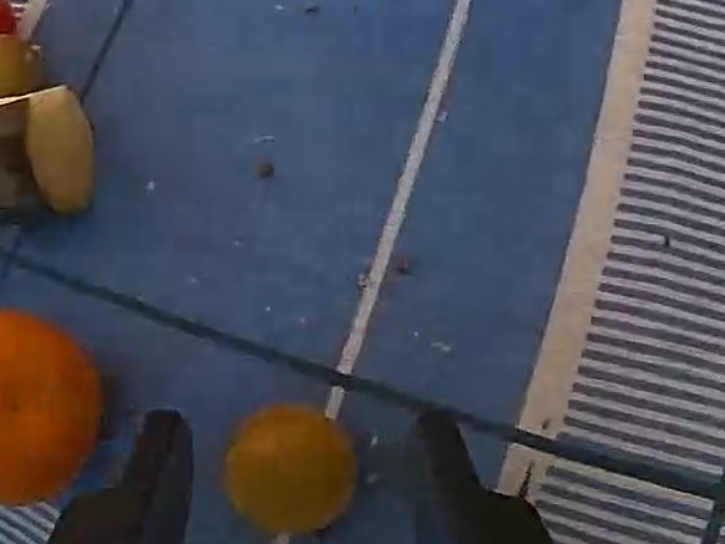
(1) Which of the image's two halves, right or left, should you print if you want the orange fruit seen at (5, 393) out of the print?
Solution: right
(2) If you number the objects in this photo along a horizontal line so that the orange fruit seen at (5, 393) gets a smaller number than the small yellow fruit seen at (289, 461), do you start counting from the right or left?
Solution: left
